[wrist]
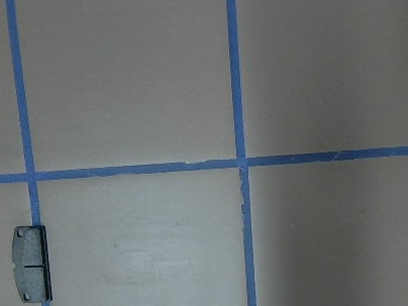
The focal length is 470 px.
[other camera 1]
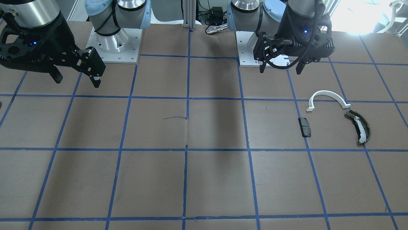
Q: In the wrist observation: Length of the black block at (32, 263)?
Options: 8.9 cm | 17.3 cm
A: 8.9 cm
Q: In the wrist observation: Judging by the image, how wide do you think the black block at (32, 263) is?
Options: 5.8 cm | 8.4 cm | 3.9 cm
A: 3.9 cm
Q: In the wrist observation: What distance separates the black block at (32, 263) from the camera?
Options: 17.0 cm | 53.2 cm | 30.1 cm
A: 53.2 cm
